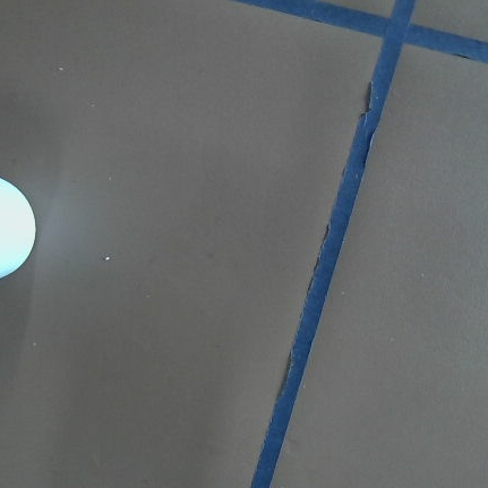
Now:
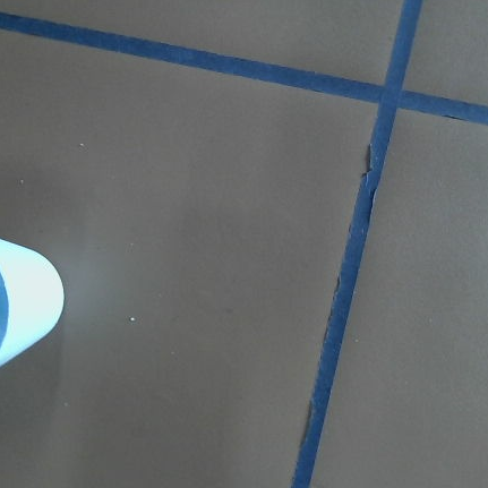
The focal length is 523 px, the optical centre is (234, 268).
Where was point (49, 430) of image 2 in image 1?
[16, 370]
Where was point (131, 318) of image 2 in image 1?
[106, 257]
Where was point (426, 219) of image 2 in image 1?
[425, 166]
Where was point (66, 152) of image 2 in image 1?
[43, 75]
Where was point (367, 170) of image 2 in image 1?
[366, 110]
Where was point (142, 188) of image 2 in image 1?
[123, 118]
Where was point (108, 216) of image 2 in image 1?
[85, 147]
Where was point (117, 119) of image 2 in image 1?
[99, 41]
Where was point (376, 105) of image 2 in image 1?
[380, 39]
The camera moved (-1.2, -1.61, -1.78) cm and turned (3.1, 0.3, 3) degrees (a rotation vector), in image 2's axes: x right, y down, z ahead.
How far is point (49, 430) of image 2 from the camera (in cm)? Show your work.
In image 1: (16, 370)
Lens distortion: small
Without the rotation = (16, 370) rotated by (-3.1, -0.3, -3) degrees = (16, 412)
Disparity in x = 16 - 49 = -33 px
Pixels from centre = 16 - 234 = -218 px
Depth = (focal length · move right - pixels from centre · move ahead) / disparity = (523 · (-1.2) - (-218) · (-1.78)) / (-33) = (-627.6 - 388.04) / (-33) = -1015.64 / (-33) = 30.8 cm
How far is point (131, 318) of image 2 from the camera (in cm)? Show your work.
In image 1: (106, 257)
Lens distortion: small
Without the rotation = (106, 257) rotated by (-3.1, -0.3, -3) degrees = (103, 292)
Disparity in x = 103 - 131 = -28 px
Pixels from centre = 103 - 234 = -131 px
Depth = (focal length · move right - pixels from centre · move ahead) / disparity = (523 · (-1.2) - (-131) · (-1.78)) / (-28) = (-627.6 - 233.18) / (-28) = -860.78 / (-28) = 30.7 cm
